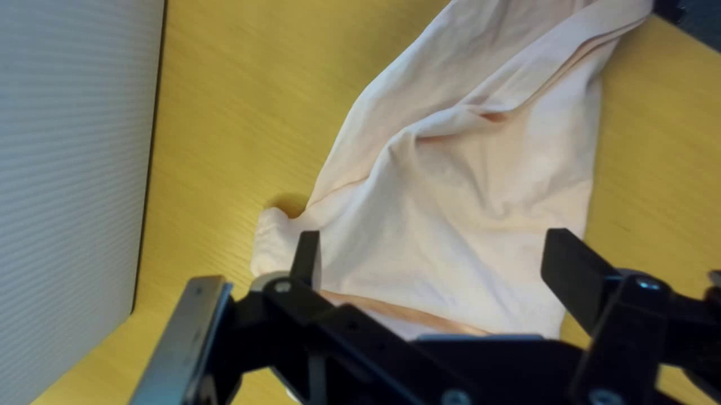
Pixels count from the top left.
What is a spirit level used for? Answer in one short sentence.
It is used to check whether a surface is level or upright.

What is the distance between the camera and the spot at (22, 66)? [cm]
21.1

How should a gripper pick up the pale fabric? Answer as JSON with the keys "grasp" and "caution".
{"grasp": "pinch a raised fold between the fingers and lift slowly", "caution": "avoid pressing the fingertips hard into the surface underneath"}

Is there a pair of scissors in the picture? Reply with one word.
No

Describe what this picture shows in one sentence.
A black gripper is held over a crumpled, pale piece of fabric on a yellow wood-grain surface, with a ridged, whitish-grey object along the left side.

